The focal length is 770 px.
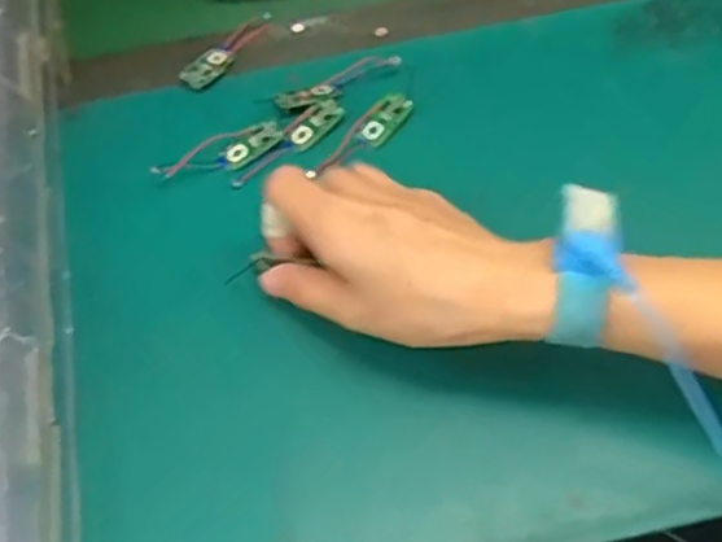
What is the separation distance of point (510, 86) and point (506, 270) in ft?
0.590

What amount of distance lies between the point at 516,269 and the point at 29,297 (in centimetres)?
21.6

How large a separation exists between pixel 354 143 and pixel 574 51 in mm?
144

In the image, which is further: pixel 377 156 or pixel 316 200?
pixel 377 156

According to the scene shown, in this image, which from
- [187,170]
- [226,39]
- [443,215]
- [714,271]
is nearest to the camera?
[714,271]

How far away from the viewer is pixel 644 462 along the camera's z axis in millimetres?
342

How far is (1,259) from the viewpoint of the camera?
34.7cm

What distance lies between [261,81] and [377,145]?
8.4 centimetres

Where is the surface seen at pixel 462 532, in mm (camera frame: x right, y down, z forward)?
(42, 108, 319)

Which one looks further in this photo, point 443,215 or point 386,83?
point 386,83

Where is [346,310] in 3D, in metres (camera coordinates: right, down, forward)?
(-0.006, 0.017, 0.330)

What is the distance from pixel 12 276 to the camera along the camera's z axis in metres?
0.345

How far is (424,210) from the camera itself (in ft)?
1.079

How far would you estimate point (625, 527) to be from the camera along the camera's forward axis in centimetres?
32.3

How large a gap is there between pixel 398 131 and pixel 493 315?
169mm

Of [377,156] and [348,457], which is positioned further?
[377,156]

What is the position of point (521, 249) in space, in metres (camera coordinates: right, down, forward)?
(0.065, -0.009, 0.310)

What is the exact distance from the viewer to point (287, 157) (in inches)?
16.82

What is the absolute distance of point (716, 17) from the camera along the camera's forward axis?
1.516 feet

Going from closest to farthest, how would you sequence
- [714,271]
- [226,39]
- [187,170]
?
[714,271]
[187,170]
[226,39]

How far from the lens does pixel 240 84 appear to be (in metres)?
0.456

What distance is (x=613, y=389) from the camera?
35.9 cm

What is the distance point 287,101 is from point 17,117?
0.466 feet
